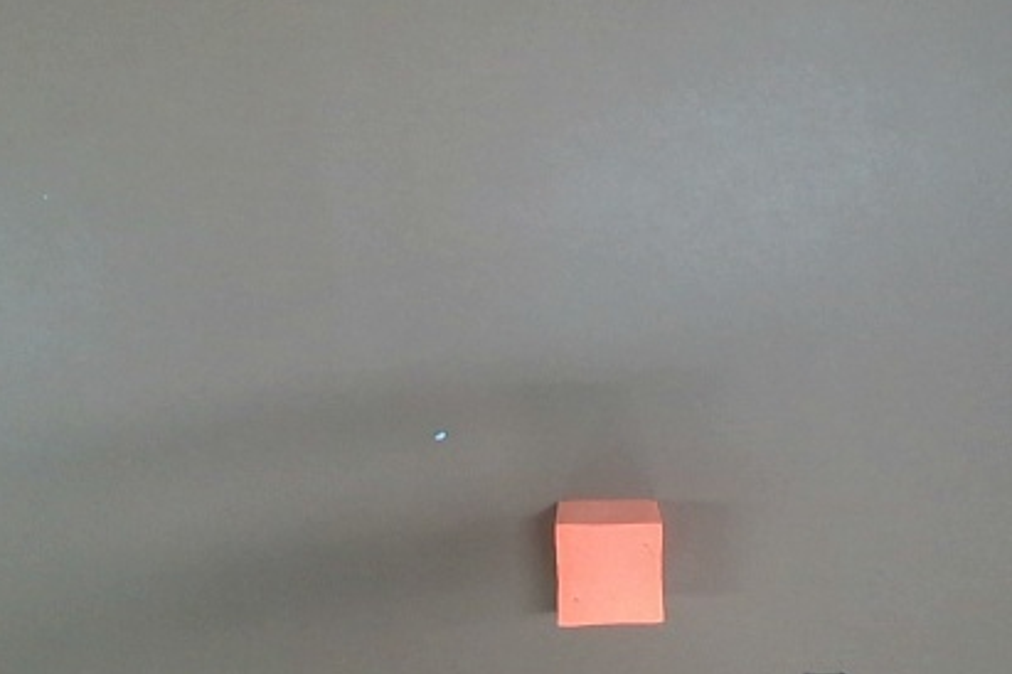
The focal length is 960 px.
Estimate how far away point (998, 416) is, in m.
0.598
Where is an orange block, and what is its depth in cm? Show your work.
Position in the image: (609, 564)
Opposite edges: (555, 564), (663, 564)
Apparent size = 663 − 555 = 108 px
Real size ≈ 6.2 cm
Distance = focal length × real size / apparent size = 960 × 6.2 / 108 = 55.1 cm
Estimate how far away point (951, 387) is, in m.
0.597
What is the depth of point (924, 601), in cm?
60.8
